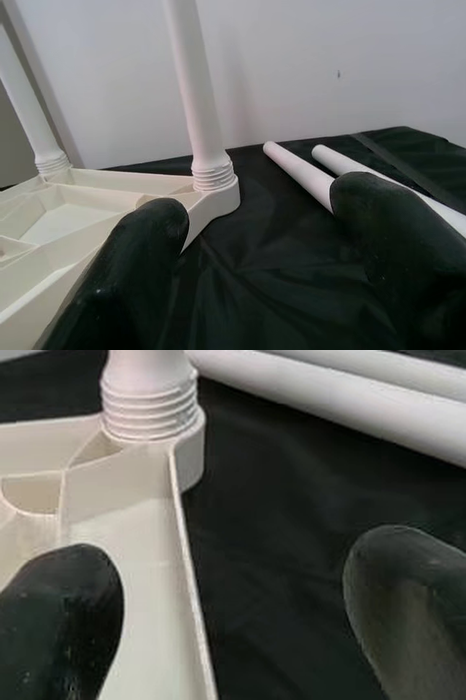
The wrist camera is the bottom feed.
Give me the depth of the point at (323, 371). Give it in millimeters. Around 404 mm.
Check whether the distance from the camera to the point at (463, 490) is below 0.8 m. yes
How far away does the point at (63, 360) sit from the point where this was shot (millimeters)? It's about 510 mm away.
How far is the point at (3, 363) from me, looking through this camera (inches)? The camera is 20.0 in from the point at (3, 363).
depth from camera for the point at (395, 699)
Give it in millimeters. Estimated at 92 mm.
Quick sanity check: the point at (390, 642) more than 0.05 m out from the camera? yes
